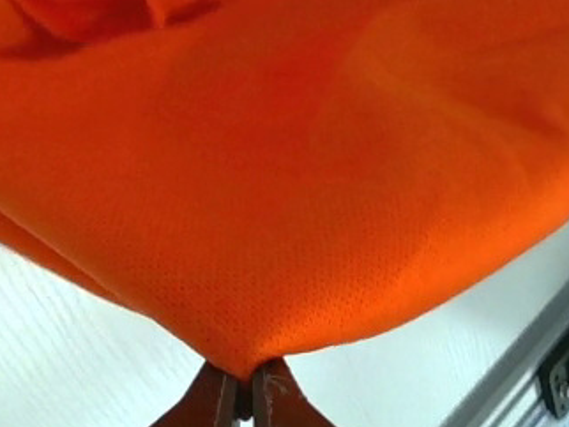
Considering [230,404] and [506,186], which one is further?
[506,186]

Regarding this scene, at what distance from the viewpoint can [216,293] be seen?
0.465 ft

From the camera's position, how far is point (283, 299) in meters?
0.142

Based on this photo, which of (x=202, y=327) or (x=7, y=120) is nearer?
(x=202, y=327)

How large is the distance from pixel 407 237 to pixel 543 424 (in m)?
0.511

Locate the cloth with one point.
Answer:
[303,145]

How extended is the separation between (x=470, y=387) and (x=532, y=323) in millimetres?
83

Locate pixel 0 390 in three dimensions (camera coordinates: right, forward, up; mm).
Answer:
(-126, 288, -78)

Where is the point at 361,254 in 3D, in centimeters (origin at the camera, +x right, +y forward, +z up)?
(1.6, 15.6, -1.0)

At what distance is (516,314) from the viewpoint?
54.8cm

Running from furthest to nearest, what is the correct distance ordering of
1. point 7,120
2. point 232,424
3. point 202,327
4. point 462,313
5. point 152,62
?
point 462,313 → point 152,62 → point 7,120 → point 202,327 → point 232,424

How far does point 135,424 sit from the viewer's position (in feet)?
1.102

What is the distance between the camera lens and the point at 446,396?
19.97 inches

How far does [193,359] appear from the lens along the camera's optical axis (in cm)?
35.2

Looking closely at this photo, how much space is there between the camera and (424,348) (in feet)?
1.574

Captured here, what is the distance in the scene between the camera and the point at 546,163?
0.648ft

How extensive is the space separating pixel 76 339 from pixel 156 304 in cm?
17.8

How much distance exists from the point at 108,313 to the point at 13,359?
4.8 cm
